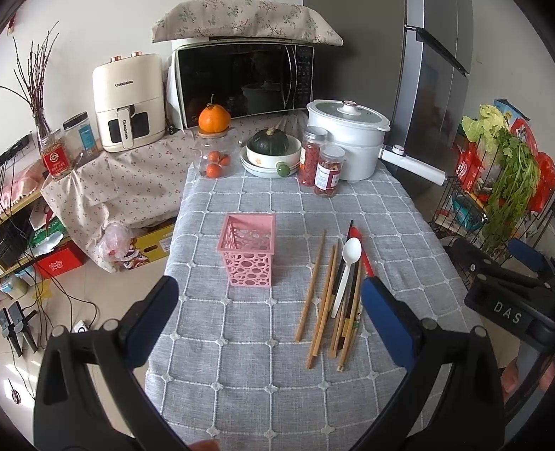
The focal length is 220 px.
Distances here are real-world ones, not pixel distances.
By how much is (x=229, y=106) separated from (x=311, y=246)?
0.47m

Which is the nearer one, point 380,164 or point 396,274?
point 396,274

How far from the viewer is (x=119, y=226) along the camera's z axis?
543 mm

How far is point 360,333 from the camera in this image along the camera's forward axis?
0.29 m

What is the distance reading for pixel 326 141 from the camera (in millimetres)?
470

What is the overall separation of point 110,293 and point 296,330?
71.5 cm

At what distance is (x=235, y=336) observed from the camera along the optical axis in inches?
11.15

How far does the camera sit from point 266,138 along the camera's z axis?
52.6cm

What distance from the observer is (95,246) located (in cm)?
58.2

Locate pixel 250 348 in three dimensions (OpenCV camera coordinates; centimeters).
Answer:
(-3.7, 17.3, 27.1)

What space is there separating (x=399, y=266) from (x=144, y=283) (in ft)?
2.55

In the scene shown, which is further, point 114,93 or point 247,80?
point 247,80

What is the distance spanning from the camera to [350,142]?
1.560ft

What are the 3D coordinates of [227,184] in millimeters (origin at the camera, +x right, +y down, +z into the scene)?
(-127, -104, 539)

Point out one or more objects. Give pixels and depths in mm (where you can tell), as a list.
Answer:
- chopsticks [313,282]: 351 mm
- table [349,401]

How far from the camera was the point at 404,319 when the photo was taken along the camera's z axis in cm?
7.2

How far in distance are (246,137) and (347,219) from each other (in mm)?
451
